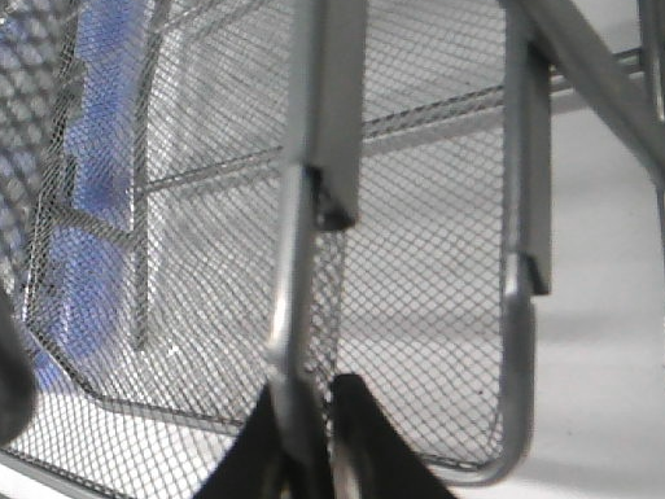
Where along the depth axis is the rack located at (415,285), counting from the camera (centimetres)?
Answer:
It's 22.8 cm away.
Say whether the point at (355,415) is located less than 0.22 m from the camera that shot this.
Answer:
yep
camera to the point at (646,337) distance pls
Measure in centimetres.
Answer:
Its depth is about 16.9 cm.
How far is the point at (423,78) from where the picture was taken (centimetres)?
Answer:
Somewhere near 23.6 cm.
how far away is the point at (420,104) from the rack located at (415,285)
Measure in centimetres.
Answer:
About 6.7 cm.
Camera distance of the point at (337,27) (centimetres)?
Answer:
The depth is 9.4 cm.
